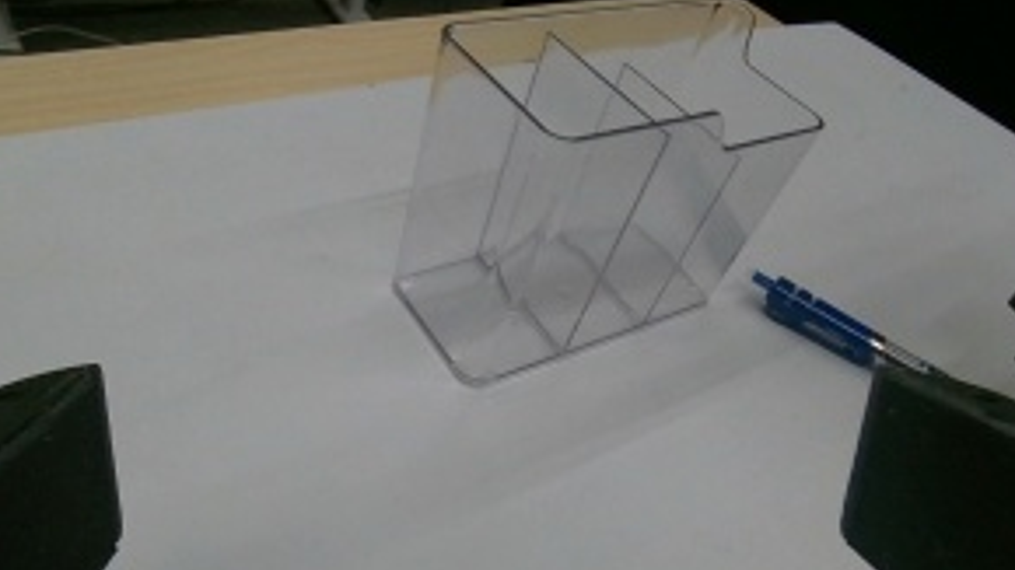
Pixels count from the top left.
Operator: What's the organiser's width? Measure in centimetres.
Robot: 13.7 cm
Operator: Out of the pen and the organiser, which is closer in?
Robot: the organiser
Operator: How far from the organiser at (600, 190) is the pen at (824, 323)? Measure in centimetres.
Robot: 15.6 cm
